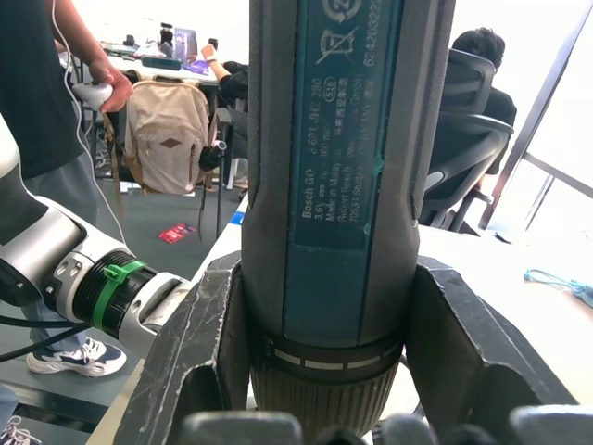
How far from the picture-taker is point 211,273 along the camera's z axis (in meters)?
0.077

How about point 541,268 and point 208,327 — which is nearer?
point 208,327

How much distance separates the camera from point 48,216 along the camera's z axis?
254 millimetres

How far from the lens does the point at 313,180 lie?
62 mm

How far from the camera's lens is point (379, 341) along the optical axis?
75mm

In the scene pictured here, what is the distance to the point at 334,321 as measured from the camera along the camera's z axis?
0.070m

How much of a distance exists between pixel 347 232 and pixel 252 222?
0.018m

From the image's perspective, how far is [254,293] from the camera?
7.4 cm

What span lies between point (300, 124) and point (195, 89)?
130.1 cm

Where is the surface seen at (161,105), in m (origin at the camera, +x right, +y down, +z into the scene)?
(-0.448, -0.376, 1.197)

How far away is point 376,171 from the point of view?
0.201 ft

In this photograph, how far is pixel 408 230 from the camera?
6.8cm

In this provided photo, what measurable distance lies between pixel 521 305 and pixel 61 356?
112.5 centimetres

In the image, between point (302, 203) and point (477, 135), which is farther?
point (477, 135)

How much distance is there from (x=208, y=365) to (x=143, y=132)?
1.283m

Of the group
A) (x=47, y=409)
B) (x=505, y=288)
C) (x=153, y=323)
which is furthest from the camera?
(x=47, y=409)

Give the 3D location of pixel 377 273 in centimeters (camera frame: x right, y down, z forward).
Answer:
(1.5, 1.0, 6.8)

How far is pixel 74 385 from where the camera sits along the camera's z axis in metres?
1.005

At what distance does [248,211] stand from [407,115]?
33mm

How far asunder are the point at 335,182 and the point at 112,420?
274 mm

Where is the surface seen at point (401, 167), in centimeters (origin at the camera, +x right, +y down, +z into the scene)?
(1.8, -0.9, 6.2)

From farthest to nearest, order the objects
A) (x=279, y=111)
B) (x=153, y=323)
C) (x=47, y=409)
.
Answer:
(x=47, y=409) > (x=153, y=323) > (x=279, y=111)

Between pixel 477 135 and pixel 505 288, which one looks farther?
pixel 477 135
